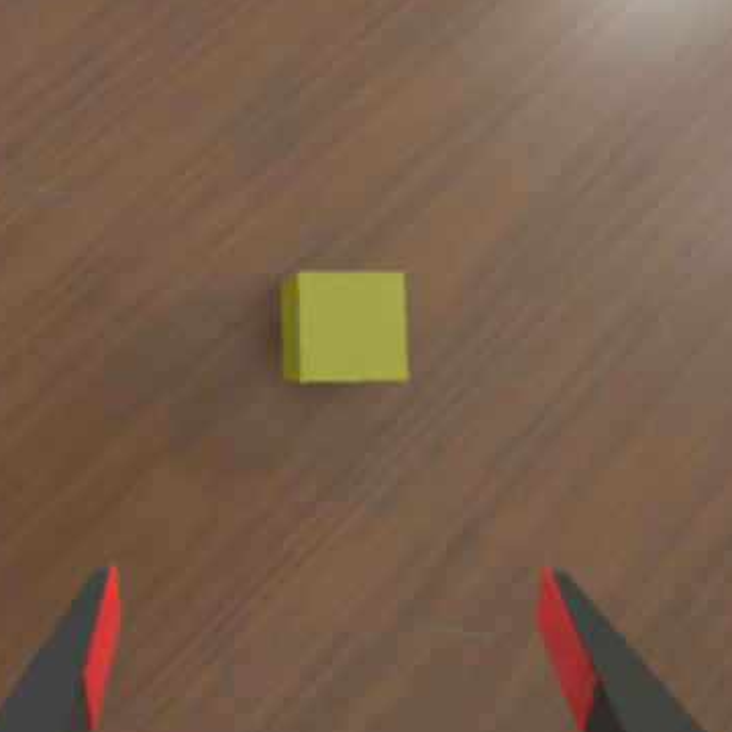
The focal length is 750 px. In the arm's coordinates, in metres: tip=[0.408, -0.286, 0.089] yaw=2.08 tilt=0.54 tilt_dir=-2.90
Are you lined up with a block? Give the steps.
Block: pixel (343, 327)
Where the gripper would land: (243, 478)
Gap right in the picture ≈ 0.029 m
Gap up in the picture ≈ 0.054 m
Picture right, in the arm's axes = (cos(yaw), sin(yaw)) = (cos(2.08), sin(2.08)) = (-0.487, 0.873)
Picture up, in the arm's axes = (-sin(yaw), cos(yaw)) = (-0.873, -0.487)
Move = gap right × picture right + gap up × picture up = 0.029 × (-0.487, 0.873) + 0.054 × (-0.873, -0.487) = (-0.061, -0.001) m
New position = tip + move = (0.408, -0.286) + (-0.061, -0.001) = (0.347, -0.287) m
Length of the move = √((-0.061)² + (-0.001)²) = 0.061 m
Lined up (within 0.02 m)? 0.061 ≥ 0.02, so no
